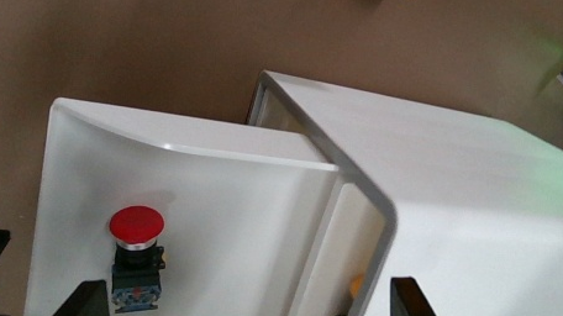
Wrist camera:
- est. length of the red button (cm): 4.0
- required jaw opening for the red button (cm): 2.8
